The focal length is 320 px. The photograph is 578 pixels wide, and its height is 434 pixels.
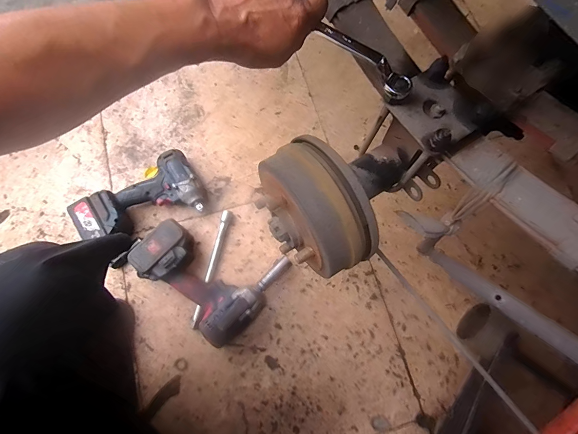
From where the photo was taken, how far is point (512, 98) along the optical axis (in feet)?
1.086

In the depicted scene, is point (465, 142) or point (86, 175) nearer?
point (465, 142)

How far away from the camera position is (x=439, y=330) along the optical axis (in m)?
0.635

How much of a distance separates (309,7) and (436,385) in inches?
25.83

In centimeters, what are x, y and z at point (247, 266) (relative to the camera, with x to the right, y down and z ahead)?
(-8.6, 10.3, 66.2)

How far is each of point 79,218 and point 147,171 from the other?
168 millimetres

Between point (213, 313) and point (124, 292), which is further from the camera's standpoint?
point (124, 292)

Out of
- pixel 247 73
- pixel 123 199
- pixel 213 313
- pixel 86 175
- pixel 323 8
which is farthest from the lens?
pixel 247 73

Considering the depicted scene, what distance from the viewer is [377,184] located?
16.23 inches

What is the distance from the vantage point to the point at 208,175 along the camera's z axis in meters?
0.729

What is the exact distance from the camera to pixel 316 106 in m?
0.779

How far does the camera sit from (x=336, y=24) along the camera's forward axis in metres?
0.362

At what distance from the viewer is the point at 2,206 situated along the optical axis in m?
0.692

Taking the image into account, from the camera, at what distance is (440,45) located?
37.8 centimetres

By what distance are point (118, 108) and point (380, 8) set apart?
2.389 feet

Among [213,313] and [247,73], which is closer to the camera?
[213,313]

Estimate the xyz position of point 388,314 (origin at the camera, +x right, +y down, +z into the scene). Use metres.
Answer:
(0.200, 0.195, 0.644)

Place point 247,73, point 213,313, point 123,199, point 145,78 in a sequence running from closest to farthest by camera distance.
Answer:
point 145,78, point 213,313, point 123,199, point 247,73

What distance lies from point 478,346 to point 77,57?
67.4cm

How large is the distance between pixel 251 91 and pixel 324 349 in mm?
610

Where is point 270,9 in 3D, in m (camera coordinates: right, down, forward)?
(-0.016, -0.182, 0.282)

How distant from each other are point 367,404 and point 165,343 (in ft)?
1.307

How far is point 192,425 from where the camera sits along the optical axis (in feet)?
1.920
